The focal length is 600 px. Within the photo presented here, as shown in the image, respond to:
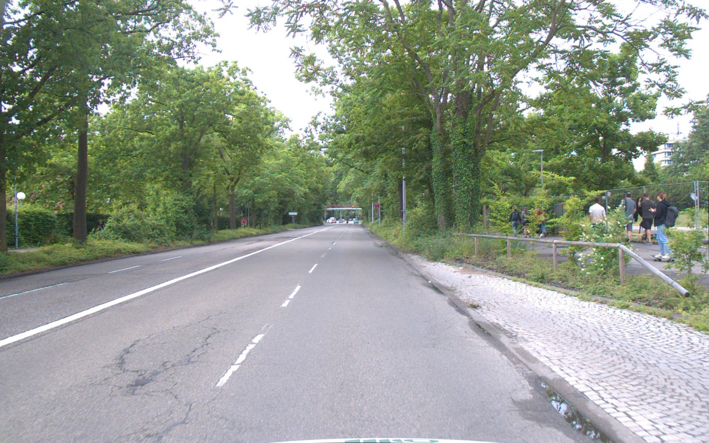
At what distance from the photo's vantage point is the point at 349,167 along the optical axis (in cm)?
6120

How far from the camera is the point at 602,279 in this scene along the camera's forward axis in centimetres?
1062

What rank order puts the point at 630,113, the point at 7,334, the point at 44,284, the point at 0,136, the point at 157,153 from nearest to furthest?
1. the point at 7,334
2. the point at 44,284
3. the point at 0,136
4. the point at 630,113
5. the point at 157,153

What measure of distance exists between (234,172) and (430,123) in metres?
27.0

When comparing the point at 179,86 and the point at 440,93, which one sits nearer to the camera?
the point at 440,93

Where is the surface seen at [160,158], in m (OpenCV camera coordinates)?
(-14.25, -3.99, 42.41)

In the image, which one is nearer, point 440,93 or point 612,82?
point 440,93

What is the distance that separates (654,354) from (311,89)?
33.5 meters

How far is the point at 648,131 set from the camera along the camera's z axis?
31.3 meters

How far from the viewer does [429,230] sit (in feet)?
79.4

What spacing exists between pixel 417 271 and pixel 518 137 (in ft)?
34.4

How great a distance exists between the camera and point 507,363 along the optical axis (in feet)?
20.0

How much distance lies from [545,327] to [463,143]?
47.6ft

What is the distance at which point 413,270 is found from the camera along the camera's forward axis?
16550 millimetres

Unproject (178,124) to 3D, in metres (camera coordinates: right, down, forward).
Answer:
(-13.53, -6.59, 44.42)

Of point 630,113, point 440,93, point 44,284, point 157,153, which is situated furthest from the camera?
point 157,153

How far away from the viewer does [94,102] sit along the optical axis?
22277 mm

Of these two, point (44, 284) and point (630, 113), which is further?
point (630, 113)

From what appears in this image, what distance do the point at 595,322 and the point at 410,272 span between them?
820 cm

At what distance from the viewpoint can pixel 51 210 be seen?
39752 millimetres

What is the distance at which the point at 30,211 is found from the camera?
35.6 metres

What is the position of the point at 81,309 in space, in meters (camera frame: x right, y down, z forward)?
(-4.67, 1.45, 9.97)

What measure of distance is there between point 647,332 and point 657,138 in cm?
2755
